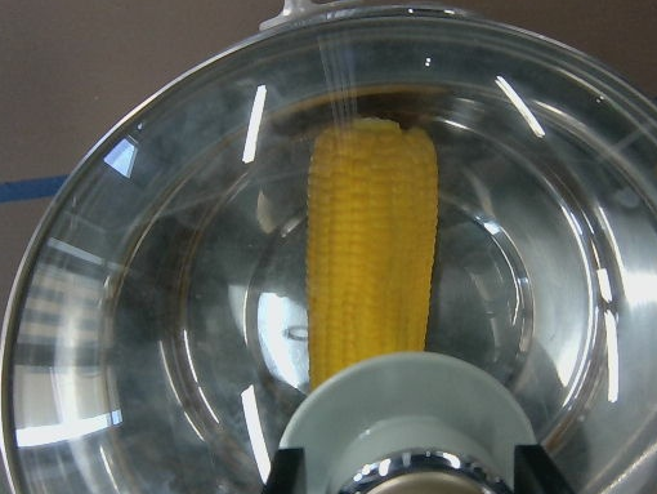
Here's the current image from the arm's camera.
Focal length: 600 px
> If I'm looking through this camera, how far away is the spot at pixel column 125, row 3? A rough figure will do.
About 298 mm.
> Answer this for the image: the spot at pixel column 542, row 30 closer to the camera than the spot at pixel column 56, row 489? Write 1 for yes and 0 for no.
0
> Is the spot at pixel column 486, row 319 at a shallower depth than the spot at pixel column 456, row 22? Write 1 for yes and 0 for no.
0
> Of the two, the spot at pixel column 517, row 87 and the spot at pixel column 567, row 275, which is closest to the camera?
The spot at pixel column 517, row 87.
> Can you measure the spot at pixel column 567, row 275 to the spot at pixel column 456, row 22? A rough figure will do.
About 141 mm.
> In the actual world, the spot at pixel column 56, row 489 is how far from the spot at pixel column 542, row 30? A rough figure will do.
About 285 mm.
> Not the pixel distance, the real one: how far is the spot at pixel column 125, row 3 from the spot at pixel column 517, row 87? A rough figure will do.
About 206 mm.
